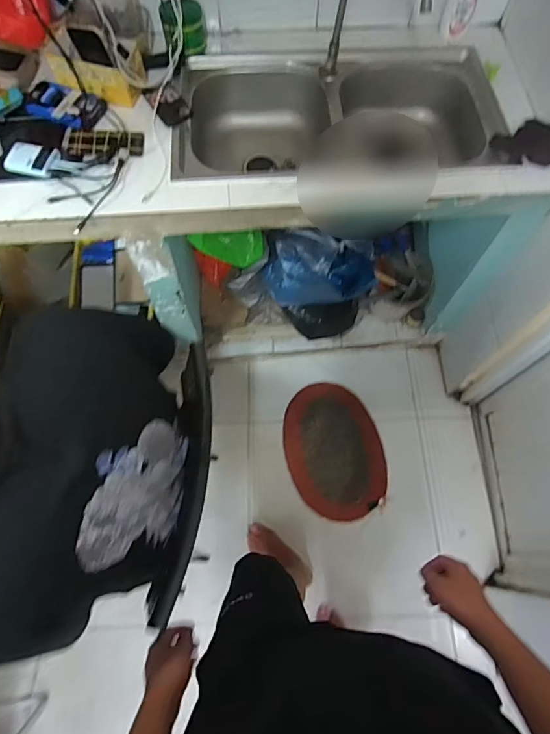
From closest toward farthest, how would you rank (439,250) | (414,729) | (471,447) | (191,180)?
1. (414,729)
2. (191,180)
3. (439,250)
4. (471,447)

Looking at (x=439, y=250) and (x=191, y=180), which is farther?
(x=439, y=250)

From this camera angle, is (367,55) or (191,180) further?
(367,55)

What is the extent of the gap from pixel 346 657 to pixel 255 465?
96.1cm

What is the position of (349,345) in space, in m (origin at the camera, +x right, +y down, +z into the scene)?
(0.274, -0.079, 1.605)

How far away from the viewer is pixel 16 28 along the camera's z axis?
865mm

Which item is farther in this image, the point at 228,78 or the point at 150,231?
the point at 228,78

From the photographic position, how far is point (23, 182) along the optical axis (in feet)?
2.96

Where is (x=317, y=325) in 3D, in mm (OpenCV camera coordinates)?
(149, -144, 1516)

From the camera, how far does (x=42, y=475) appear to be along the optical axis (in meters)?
0.50

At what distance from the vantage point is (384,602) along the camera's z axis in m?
1.32

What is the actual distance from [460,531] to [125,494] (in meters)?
1.19

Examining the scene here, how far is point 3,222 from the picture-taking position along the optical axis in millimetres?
898

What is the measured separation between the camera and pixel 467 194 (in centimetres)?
90.7

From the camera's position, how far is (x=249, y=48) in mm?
1104

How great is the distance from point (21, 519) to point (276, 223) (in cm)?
71.6

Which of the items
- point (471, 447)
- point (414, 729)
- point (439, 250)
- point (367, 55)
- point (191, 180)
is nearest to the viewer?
point (414, 729)

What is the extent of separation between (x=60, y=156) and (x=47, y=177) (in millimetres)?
52

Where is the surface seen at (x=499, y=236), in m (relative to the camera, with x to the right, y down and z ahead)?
(0.538, -0.313, 1.030)

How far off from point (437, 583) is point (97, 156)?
100.4cm

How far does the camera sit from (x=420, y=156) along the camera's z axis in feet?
3.80

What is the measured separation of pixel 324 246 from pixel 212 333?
1.640 ft

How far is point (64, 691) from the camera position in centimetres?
125.5
